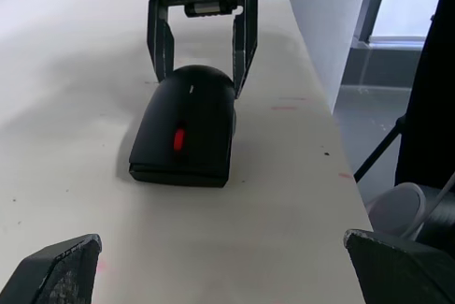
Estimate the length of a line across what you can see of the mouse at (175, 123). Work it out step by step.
Physical size ≈ 5.8 cm
Edge pixels: (142, 119), (233, 131)
Apparent size = √((233 - 142)² + (131 - 119)²) = 92 px
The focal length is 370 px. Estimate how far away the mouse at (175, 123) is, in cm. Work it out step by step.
Distance from the camera = focal length · physical size / apparent size = 370 · 5.8 / 92 = 23.3 cm
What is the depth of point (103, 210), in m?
0.213
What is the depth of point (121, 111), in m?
0.304
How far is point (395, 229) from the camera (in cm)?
42.2
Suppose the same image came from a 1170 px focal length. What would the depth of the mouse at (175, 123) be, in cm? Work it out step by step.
Distance from the camera = focal length · physical size / apparent size = 1170 · 5.8 / 92 = 73.8 cm
